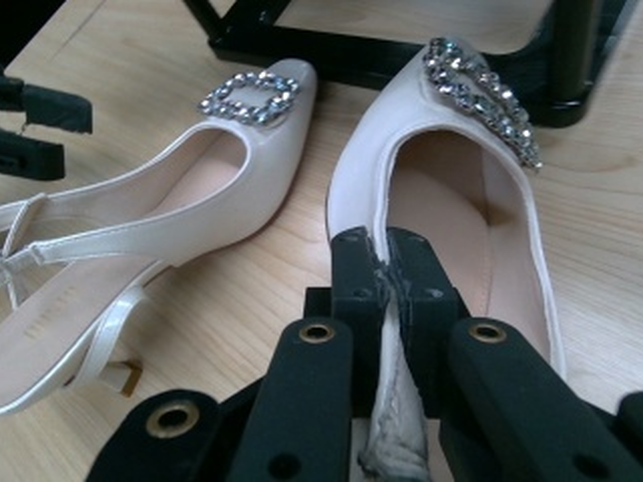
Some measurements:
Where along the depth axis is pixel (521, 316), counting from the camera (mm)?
The camera is 156 millimeters from pixel (521, 316).
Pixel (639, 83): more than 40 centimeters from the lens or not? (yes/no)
no
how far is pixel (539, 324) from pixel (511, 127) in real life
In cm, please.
Roughly 6.8 centimeters.
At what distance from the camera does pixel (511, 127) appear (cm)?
14.5 centimeters from the camera.
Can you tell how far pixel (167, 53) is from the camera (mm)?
About 376 millimeters.
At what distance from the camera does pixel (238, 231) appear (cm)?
Close to 23.5 centimeters.
